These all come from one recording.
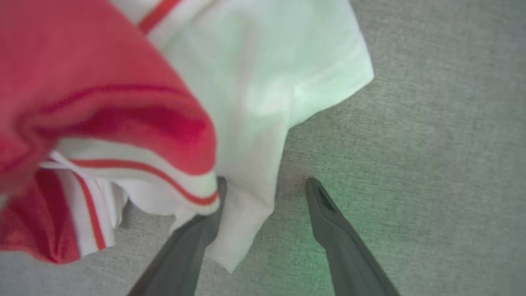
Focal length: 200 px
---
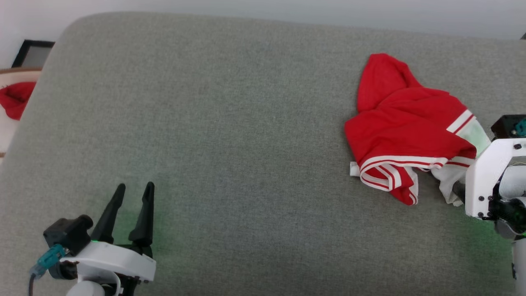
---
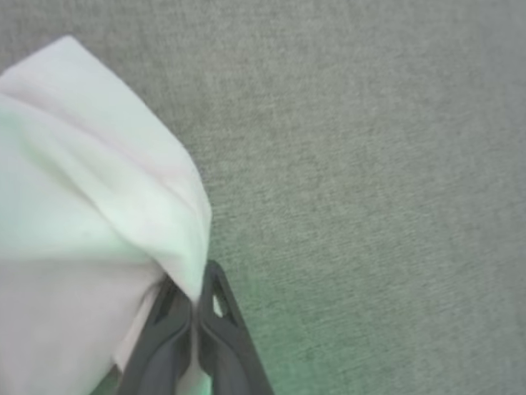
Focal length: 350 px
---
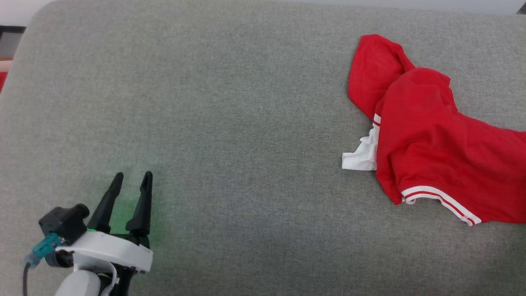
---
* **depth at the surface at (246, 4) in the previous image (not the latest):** 13 cm
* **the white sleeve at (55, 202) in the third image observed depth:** 9 cm
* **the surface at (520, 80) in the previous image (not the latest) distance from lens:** 19 cm
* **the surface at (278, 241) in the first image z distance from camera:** 11 cm
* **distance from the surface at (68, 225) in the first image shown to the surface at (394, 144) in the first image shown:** 16 cm
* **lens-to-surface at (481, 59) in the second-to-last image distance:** 18 cm
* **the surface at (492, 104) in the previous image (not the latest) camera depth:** 18 cm
